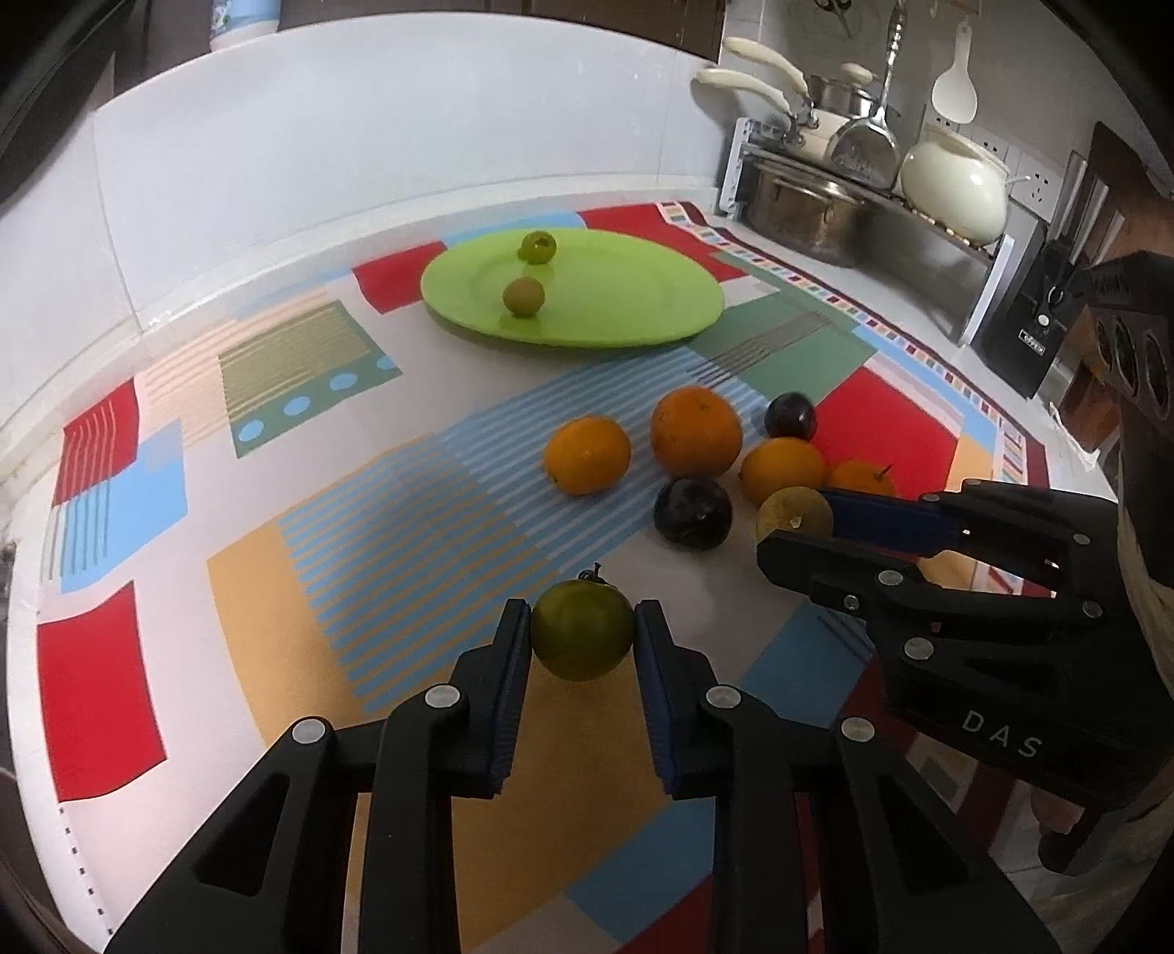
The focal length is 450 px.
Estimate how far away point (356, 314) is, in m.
0.285
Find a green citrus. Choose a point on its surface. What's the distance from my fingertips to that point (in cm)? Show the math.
Where the fingertips would meet: pixel (580, 615), depth: about 13.1 cm
Green citrus: pixel (582, 629), depth: about 10.7 cm
Ahead = object depth - fingertip depth = 10.7 - 13.1 = -2.4 cm
Right of the fingertips: about 0.1 cm
Down from the fingertips: about -0.3 cm
Total distance = sqrt(ahead^2 + right^2 + down^2) = sqrt((-2.4)^2 + 0.1^2 + (-0.3)^2) = 2.4 cm
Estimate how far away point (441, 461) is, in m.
0.197
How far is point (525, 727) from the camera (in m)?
0.128
